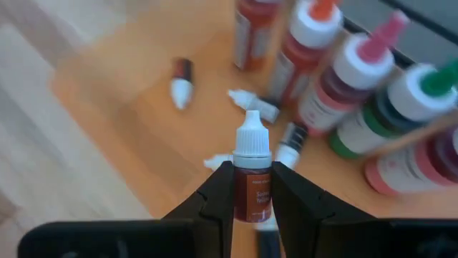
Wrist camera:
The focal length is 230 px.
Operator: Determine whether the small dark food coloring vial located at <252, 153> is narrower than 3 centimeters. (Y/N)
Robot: Y.
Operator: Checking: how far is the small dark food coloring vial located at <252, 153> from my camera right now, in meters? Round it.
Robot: Approximately 0.10 meters.
